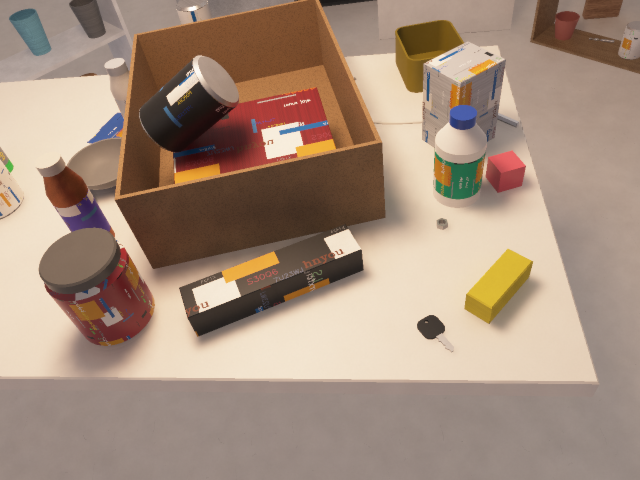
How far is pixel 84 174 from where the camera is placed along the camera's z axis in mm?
805

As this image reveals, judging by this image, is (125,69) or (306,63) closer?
(125,69)

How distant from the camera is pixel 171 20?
2585 mm

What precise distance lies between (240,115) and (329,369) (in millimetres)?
382

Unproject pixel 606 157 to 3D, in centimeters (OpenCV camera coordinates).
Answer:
(84.8, -24.4, 158.1)

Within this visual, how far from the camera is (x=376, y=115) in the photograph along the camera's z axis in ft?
2.723

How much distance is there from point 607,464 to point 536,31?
1613mm

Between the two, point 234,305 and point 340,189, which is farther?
point 340,189

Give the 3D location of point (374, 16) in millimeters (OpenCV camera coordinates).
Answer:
(241, -987, 2358)

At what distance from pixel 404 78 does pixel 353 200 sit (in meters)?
0.325

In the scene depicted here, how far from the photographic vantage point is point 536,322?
55.3 cm

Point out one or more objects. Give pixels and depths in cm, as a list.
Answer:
- bottle (459, 159): 61.9 cm

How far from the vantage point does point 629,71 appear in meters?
1.854

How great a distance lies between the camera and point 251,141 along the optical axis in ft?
2.329

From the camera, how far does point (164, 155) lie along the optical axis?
82.2 centimetres

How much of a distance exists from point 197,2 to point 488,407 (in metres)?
0.956

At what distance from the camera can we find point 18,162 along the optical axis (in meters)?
0.862
